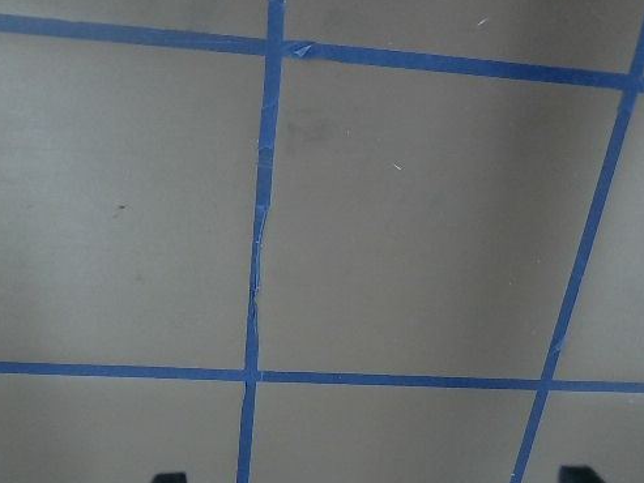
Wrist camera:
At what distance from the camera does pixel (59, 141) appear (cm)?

around 38.3 centimetres

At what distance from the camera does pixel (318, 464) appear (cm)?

around 49.5 centimetres

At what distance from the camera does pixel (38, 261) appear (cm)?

around 41.1 centimetres

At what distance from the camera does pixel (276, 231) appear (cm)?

around 41.8 centimetres

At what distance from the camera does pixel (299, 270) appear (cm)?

around 43.0 centimetres

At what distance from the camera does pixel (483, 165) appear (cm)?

around 41.4 centimetres

